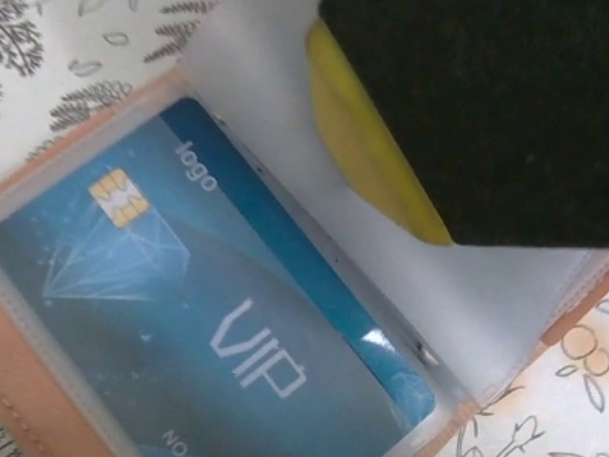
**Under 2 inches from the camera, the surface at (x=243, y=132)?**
No

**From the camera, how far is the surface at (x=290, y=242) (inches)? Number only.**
4.9

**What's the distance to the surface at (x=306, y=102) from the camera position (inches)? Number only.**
4.7

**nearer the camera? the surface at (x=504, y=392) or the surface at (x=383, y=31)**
surface at (x=383, y=31)

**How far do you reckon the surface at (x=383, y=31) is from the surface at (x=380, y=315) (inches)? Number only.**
2.7

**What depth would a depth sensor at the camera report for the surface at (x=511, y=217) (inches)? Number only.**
2.9

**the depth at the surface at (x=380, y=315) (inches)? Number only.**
5.0

